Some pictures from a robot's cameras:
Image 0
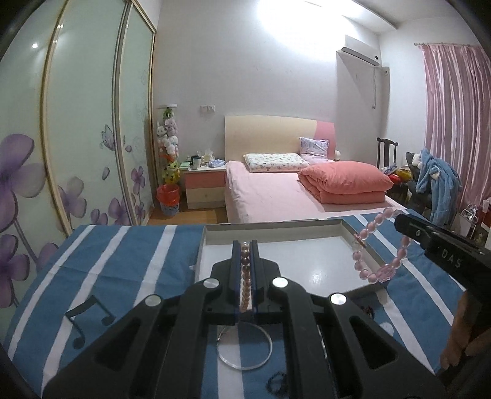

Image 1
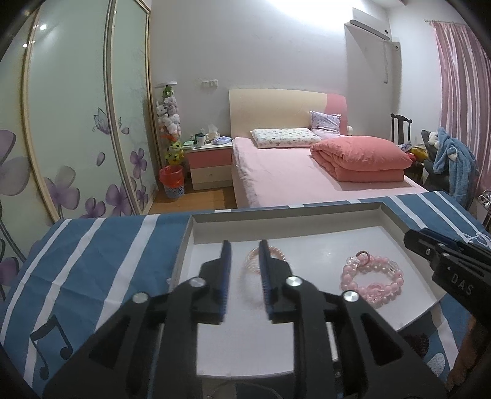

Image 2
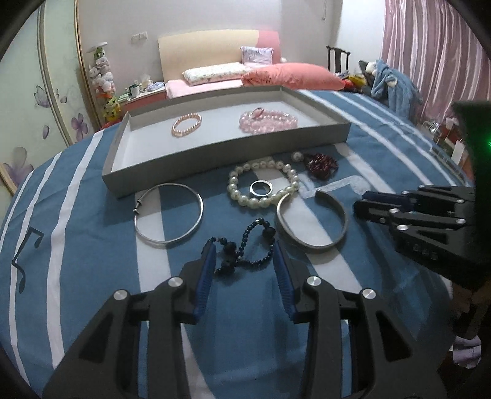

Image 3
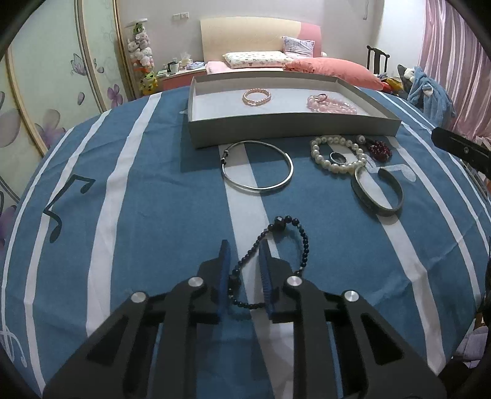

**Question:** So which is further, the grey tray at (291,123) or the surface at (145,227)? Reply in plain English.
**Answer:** The grey tray at (291,123) is farther.

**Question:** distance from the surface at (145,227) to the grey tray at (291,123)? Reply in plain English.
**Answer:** Roughly 0.18 meters.

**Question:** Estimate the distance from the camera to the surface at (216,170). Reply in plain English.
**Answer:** About 0.18 meters from the camera.

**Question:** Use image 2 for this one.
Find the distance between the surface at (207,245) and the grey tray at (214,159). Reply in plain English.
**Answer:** approx 0.11 meters

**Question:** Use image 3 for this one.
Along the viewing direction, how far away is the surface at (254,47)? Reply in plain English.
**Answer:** Estimated at 1.61 meters.

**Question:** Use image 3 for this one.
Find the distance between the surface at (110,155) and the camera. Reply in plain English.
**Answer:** Roughly 0.20 meters.

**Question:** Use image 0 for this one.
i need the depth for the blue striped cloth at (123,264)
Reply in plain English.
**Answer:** Close to 0.30 meters.

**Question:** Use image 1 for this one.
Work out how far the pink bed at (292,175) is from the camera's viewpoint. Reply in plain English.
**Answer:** Roughly 1.19 meters from the viewpoint.

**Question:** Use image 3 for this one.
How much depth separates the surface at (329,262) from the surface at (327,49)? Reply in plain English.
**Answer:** Around 1.66 meters, I think.

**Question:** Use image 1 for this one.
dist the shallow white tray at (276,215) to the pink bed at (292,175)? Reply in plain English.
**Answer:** I'd say 0.98 meters.

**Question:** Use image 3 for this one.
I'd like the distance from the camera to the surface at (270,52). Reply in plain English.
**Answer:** I'd estimate 1.61 meters.

